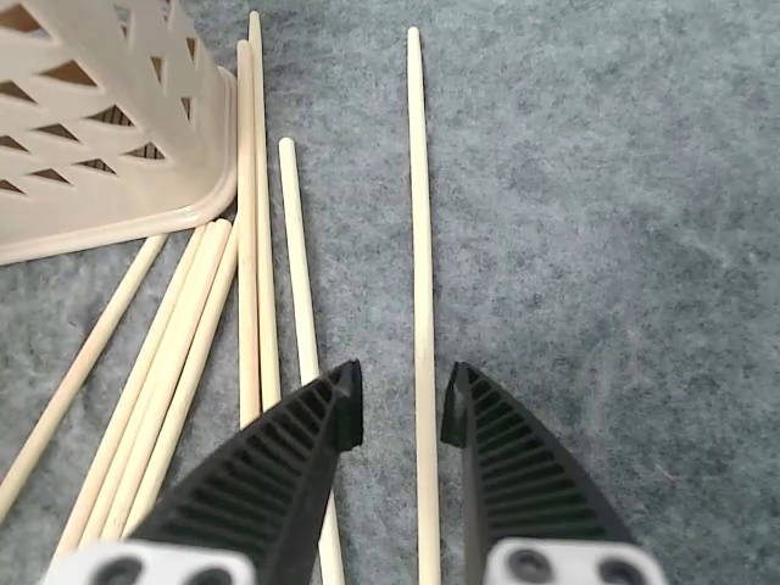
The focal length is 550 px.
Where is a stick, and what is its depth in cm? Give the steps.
Position in the image: (79, 514)
Opposite edges: (64, 552), (201, 226)
Size in the image = sqrt((201 - 64)**2 + (552 - 226)**2) = 354 px
Real size ~ 10.9 cm
Distance = focal length * real size / size in the image = 550 * 10.9 / 354 = 16.9 cm
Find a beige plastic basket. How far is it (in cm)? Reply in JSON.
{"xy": [117, 104], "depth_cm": 14.6}
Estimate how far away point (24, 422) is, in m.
0.184
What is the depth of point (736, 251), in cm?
16.2
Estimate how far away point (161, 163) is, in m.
0.170
